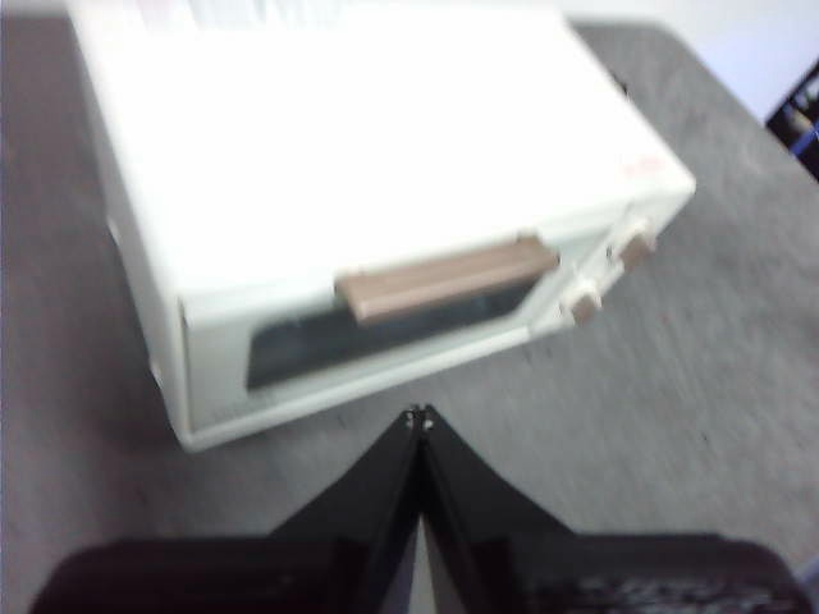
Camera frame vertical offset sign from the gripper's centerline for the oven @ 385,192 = Up
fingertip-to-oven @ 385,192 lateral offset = Left: 1.9 centimetres
